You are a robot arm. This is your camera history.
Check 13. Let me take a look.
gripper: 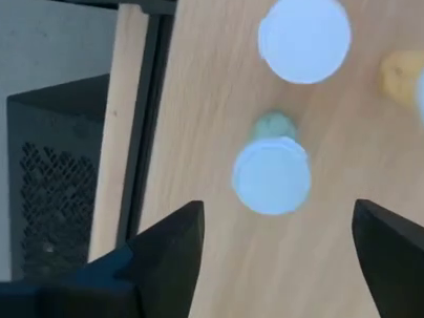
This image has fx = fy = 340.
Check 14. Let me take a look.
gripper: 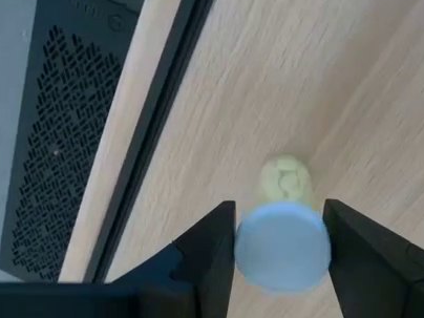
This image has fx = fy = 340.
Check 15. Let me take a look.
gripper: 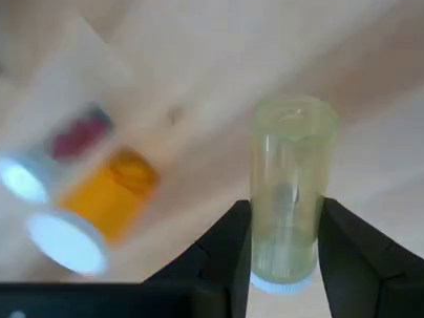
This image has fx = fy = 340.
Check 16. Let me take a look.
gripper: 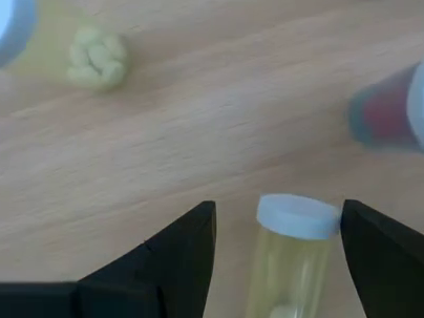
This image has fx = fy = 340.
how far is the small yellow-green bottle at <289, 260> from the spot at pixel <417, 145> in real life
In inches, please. About 2.6 inches.
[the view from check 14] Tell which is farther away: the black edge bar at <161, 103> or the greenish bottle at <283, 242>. The black edge bar.
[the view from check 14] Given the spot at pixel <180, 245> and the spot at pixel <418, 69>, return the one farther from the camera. The spot at pixel <418, 69>.
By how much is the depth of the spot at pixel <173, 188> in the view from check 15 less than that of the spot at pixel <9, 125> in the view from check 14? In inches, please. 40.3 inches.
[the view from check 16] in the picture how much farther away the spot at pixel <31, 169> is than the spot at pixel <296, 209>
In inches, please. About 1.4 inches.
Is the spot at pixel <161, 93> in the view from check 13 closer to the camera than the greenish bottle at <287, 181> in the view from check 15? No.
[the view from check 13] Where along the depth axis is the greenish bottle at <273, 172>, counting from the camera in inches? About 4.4 inches.
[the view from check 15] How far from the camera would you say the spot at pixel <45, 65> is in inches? About 8.5 inches.
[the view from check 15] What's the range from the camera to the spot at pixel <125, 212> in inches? About 8.2 inches.
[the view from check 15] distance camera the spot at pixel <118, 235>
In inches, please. About 7.9 inches.
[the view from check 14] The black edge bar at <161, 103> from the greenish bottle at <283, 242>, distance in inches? About 3.4 inches.
